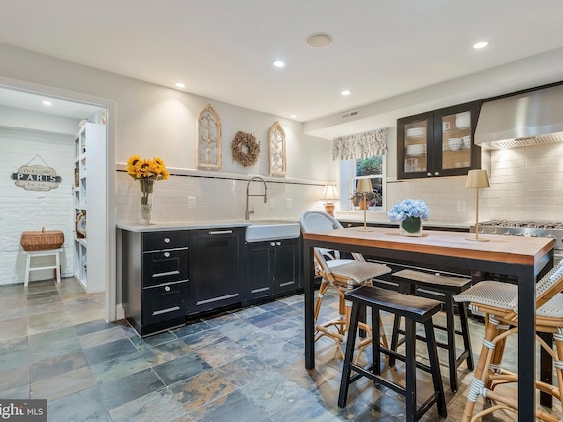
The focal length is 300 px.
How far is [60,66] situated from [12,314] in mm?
2525

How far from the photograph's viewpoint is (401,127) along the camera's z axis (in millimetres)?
3751

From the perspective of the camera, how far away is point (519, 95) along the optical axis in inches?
110

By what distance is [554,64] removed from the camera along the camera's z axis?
2386mm

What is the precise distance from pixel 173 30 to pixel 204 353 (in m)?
2.46

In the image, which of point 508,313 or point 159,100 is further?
point 159,100

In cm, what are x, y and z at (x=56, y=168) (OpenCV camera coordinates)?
(-338, -64, 468)

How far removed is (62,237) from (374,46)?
472cm

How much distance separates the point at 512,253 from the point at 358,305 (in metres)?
0.81

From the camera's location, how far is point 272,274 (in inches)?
139

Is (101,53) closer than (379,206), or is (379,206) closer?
(101,53)

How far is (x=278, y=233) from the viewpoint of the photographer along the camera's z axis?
3527mm

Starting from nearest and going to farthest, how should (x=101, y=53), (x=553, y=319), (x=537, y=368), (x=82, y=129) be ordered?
(x=553, y=319), (x=537, y=368), (x=101, y=53), (x=82, y=129)

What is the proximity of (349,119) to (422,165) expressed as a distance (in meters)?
1.15

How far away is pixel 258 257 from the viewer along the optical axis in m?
3.41

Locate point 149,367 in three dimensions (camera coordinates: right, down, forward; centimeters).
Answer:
(-93, 111, 217)

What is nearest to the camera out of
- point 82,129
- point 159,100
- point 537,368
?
point 537,368

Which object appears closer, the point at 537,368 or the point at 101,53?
the point at 537,368

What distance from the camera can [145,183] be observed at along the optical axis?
119 inches

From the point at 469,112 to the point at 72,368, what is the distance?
4226mm

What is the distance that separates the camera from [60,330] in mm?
2826

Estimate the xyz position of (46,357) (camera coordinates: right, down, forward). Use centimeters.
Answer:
(-177, 110, 234)

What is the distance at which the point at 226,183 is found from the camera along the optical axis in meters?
3.84
